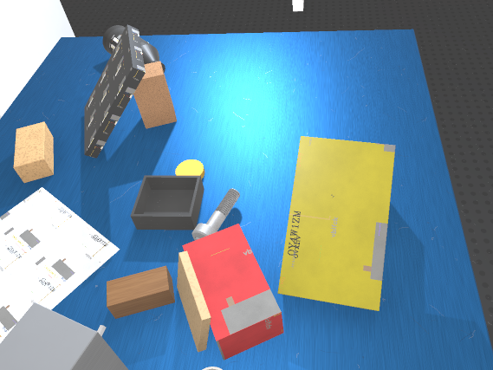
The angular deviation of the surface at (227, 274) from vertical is 90°.
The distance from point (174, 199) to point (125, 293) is 182 mm.
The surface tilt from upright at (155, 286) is 90°.
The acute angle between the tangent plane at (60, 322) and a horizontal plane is 0°.
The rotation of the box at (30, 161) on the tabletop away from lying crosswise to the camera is 73°.
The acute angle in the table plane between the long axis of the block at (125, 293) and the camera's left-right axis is 13°.
